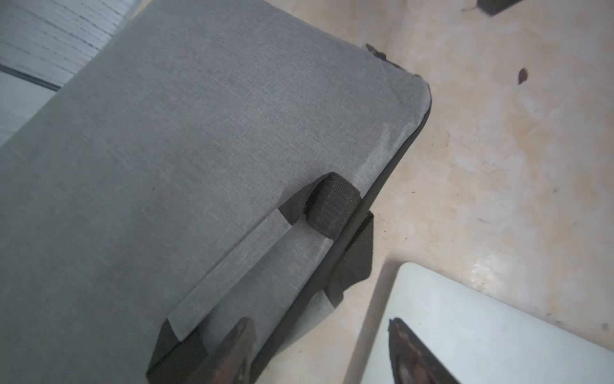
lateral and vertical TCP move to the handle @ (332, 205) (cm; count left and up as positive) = [-1.3, 2.5]
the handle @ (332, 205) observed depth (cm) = 13.2
